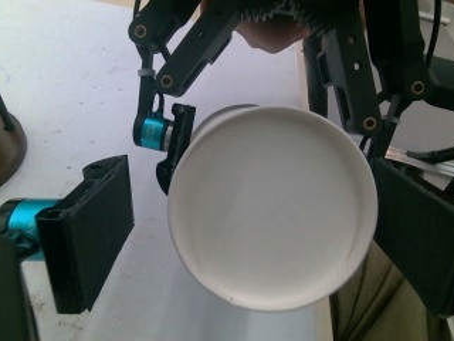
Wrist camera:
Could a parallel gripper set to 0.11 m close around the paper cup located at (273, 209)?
yes
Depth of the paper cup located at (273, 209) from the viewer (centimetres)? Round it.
Maybe 8 cm.
